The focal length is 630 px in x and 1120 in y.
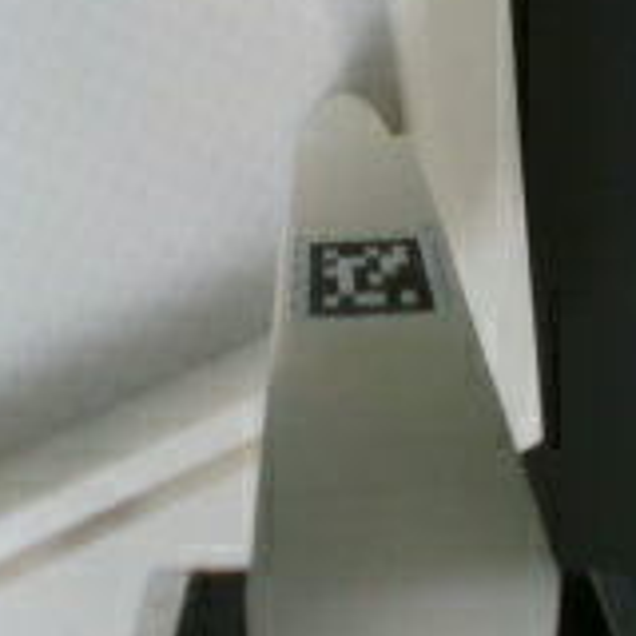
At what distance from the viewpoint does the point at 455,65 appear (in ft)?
0.516

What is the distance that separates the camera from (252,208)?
187 millimetres

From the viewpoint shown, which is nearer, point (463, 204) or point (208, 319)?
point (463, 204)

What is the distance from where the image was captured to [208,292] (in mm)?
192

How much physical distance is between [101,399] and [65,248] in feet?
0.093

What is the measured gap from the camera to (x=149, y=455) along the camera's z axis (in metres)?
0.174

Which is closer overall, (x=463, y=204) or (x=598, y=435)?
(x=463, y=204)

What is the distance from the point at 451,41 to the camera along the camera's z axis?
156 mm

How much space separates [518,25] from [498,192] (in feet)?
0.119

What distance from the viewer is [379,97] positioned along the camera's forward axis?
182mm

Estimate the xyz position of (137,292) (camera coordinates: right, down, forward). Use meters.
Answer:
(-0.054, -0.004, 0.191)

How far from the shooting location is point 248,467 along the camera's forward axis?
6.88 inches

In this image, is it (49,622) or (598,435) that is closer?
(49,622)

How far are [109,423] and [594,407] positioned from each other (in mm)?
155

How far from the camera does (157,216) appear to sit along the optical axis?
187 millimetres

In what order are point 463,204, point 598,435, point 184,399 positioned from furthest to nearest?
1. point 598,435
2. point 184,399
3. point 463,204

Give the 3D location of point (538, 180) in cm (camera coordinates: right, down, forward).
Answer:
(6.8, -2.4, 19.1)

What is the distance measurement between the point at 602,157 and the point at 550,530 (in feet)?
0.242

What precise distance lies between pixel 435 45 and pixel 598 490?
11.3 centimetres

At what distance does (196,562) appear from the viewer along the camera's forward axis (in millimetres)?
179

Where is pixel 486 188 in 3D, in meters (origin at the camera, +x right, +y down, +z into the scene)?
(0.045, -0.019, 0.164)

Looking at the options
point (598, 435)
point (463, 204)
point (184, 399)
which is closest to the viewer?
point (463, 204)

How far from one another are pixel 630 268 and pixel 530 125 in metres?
0.044
